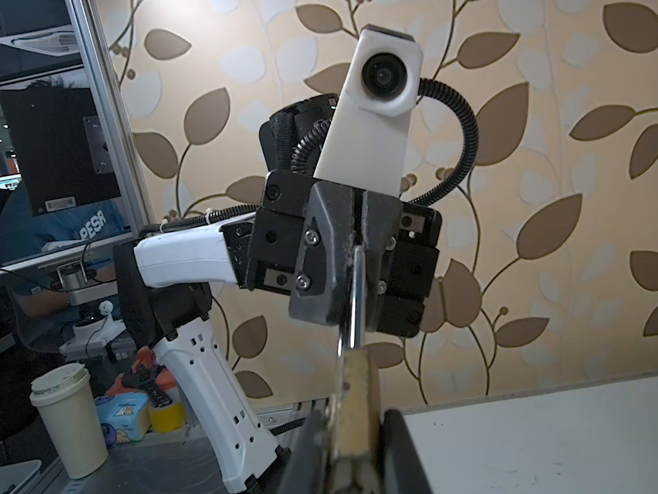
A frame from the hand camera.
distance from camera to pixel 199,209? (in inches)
30.3
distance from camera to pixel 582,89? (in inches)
25.0
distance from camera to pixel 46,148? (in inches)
30.8
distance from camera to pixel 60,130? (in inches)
31.2
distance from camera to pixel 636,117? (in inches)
25.2
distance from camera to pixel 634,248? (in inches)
27.6
